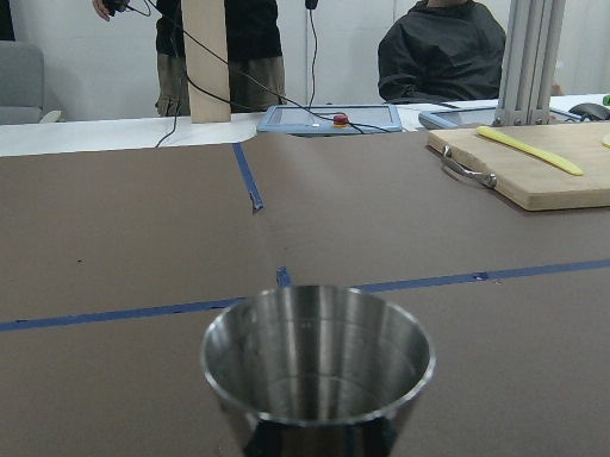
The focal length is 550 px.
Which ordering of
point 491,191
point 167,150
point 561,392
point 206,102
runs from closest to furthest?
1. point 561,392
2. point 491,191
3. point 167,150
4. point 206,102

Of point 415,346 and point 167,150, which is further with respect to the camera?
point 167,150

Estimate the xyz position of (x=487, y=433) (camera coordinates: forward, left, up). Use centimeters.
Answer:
(25.5, -8.2, -9.2)

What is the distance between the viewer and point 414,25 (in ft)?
6.277

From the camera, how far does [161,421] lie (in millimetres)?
261

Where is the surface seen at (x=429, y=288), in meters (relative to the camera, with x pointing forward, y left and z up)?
(0.375, -0.083, -0.040)

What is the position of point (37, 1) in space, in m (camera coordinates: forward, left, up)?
(2.240, 1.112, 0.945)

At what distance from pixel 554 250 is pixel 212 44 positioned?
1006 mm

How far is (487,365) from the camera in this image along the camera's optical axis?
299 mm

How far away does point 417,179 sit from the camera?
58.2 cm

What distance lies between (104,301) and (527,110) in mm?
619

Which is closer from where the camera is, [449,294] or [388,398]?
[388,398]

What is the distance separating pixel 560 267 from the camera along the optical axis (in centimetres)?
40.3

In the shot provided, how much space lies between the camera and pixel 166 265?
40.5 centimetres

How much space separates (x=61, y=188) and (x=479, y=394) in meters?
0.460

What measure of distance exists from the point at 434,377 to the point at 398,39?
1.804 meters

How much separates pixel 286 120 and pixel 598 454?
1015mm

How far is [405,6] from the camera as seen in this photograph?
259.8 cm

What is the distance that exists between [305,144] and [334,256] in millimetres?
315

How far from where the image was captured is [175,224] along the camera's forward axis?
1.568 ft

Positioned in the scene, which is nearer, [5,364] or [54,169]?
[5,364]

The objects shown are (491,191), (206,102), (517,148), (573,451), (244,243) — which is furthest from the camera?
(206,102)

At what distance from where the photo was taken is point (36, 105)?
2.135 metres
